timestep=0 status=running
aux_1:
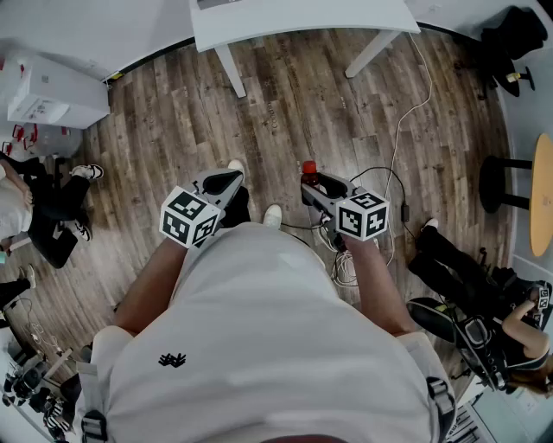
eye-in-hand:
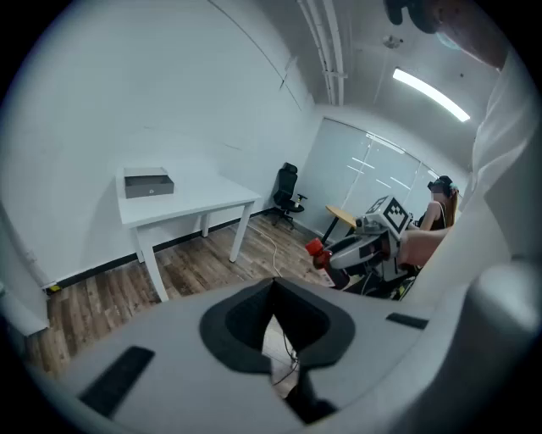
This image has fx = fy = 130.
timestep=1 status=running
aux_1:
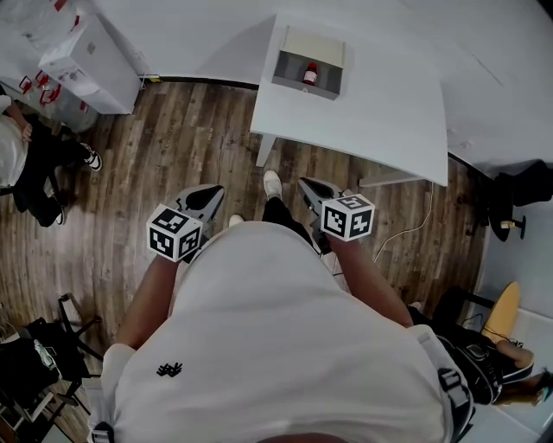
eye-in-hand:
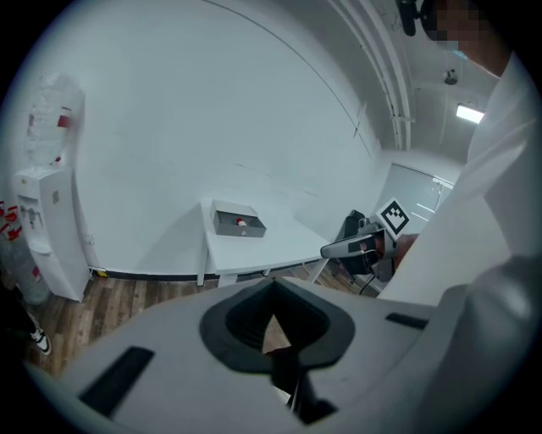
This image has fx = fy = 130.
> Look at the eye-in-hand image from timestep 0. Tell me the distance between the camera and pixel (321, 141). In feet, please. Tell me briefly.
Close to 7.5 feet.
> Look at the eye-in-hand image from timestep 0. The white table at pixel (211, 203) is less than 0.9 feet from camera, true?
nope
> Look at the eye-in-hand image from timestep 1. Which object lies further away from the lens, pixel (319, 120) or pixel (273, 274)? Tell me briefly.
pixel (273, 274)
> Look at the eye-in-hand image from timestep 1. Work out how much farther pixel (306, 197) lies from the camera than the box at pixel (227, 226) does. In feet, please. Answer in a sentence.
My estimate is 2.5 feet.
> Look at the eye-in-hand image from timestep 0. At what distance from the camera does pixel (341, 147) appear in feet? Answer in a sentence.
I'd estimate 7.0 feet.
